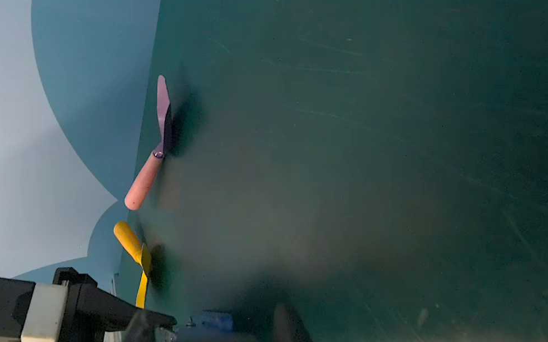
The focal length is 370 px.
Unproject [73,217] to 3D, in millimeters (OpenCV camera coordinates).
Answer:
(-389, 83, 684)

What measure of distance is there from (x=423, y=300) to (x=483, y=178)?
4.7cm

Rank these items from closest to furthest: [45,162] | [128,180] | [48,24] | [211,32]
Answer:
[211,32] < [48,24] < [45,162] < [128,180]

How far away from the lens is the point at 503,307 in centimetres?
13.0

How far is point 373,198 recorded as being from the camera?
0.565ft

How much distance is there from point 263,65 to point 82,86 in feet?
1.57

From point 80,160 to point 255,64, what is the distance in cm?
51.6

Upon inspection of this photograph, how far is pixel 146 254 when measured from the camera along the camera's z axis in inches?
19.00

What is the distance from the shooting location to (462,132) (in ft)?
0.46

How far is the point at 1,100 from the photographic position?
550 millimetres

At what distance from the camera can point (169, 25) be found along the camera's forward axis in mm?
503

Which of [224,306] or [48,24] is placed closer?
[224,306]

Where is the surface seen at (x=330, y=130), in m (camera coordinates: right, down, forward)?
(0.027, -0.020, 0.196)

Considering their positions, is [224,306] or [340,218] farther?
[224,306]

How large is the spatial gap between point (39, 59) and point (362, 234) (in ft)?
1.98

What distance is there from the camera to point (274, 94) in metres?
0.24

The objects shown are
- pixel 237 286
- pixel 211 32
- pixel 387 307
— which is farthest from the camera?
pixel 211 32

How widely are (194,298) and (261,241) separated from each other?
138mm

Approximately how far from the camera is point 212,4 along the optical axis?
1.159 feet

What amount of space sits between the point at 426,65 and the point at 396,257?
7.0cm

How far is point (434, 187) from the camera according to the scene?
0.15 metres

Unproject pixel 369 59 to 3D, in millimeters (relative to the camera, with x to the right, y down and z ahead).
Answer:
(41, -48, 175)

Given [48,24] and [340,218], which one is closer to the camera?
[340,218]
